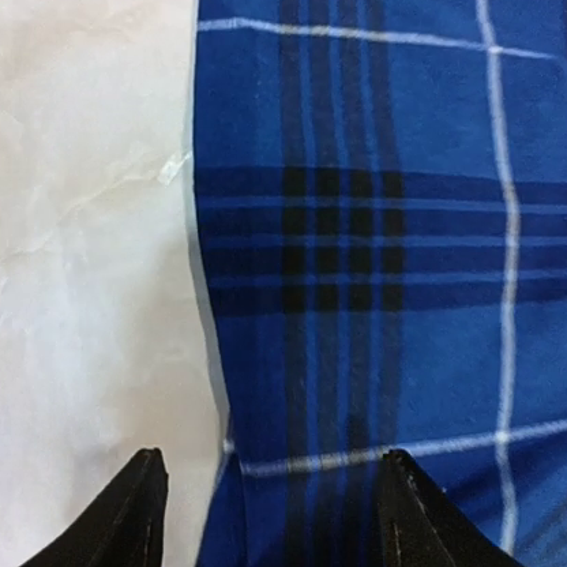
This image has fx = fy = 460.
(1) aligned with the plaid cloth @ 457,241 within 3 cm?
Solution: No
(2) Would moving the gripper 3 cm in its pointing direction leave it still before the plaid cloth @ 457,241?
Solution: Yes
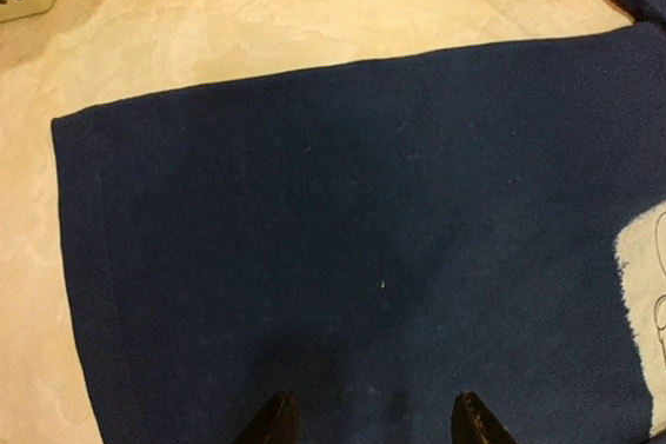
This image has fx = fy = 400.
(3) Would moving the gripper 4.4 cm in its pointing direction leave it still before the navy cloth @ 370,238?
Solution: Yes
